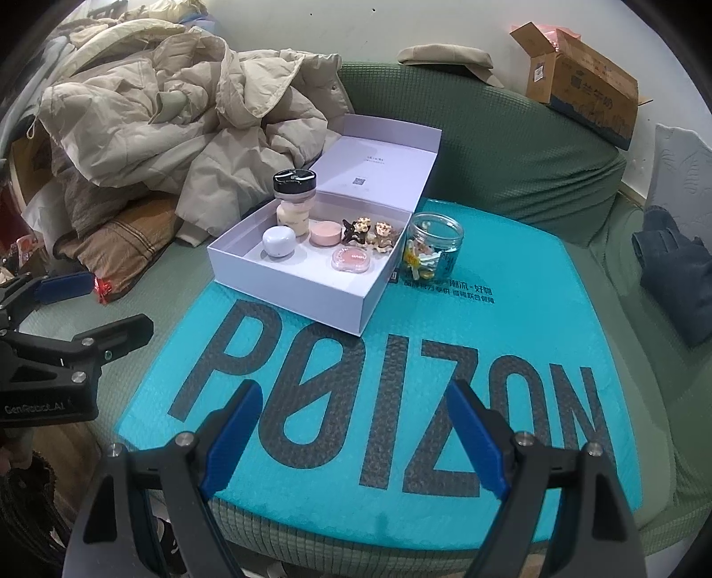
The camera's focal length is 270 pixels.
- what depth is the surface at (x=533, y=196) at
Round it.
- 0.54 metres.
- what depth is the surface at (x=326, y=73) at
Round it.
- 0.43 metres.
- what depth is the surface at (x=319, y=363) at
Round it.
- 0.28 metres.
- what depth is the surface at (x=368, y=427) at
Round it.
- 0.24 metres.
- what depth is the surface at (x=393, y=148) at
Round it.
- 0.51 metres.
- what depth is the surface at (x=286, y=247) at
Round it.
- 0.38 metres.
